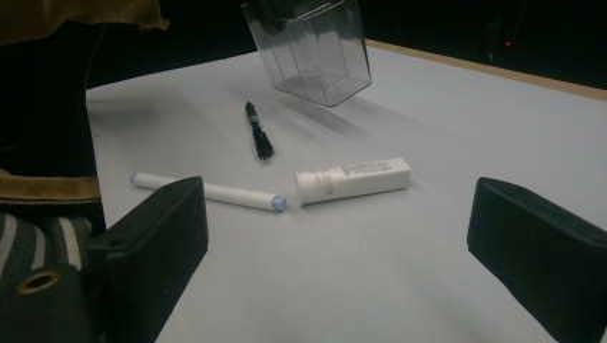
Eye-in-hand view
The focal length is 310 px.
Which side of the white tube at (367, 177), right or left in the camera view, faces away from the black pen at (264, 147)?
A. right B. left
A
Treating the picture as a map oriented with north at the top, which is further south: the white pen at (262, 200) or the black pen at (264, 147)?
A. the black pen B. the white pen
B
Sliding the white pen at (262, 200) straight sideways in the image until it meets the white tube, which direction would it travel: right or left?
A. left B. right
B
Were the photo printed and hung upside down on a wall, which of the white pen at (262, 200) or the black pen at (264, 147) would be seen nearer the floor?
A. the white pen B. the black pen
B
